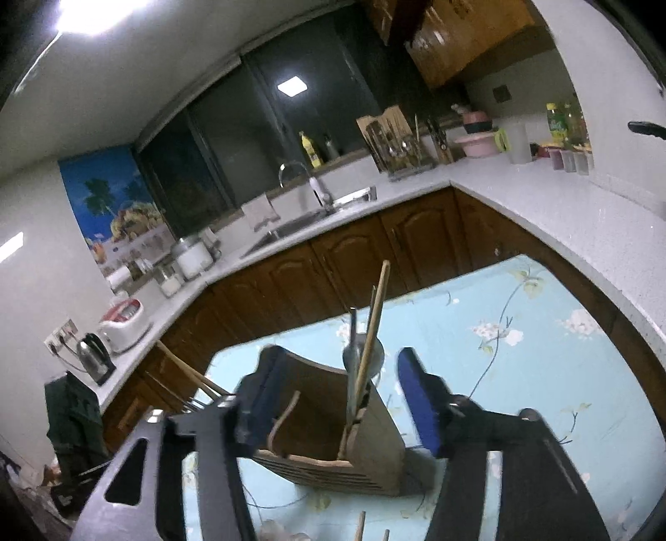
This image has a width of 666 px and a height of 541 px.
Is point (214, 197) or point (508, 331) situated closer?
point (508, 331)

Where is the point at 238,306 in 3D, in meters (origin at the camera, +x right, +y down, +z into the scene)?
(-0.604, 0.129, 1.466)

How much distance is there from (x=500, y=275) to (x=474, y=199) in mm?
491

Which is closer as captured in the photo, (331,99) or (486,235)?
(486,235)

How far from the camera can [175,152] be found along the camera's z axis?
1690 millimetres

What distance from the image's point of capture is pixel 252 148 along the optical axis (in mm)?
1658

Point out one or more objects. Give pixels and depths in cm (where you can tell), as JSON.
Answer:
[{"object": "holder", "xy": [333, 441]}, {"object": "chopstick", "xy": [374, 325], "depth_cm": 15.8}, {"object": "metal spoon", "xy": [354, 353]}, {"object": "white counter", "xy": [540, 208], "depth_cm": 43.3}, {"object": "sink", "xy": [312, 216]}]

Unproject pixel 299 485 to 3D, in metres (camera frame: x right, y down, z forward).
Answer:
(-0.049, 0.249, 0.246)

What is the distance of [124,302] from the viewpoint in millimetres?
990

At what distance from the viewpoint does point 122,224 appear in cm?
146.2

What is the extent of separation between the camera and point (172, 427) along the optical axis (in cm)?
6.5

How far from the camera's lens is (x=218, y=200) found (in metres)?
1.880

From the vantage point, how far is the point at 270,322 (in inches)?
59.05

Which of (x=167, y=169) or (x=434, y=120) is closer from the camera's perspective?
(x=434, y=120)

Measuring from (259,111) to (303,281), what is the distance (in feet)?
4.409

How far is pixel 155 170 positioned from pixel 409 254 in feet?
7.644

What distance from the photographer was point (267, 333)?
1547mm

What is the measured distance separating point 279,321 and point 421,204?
1.010m
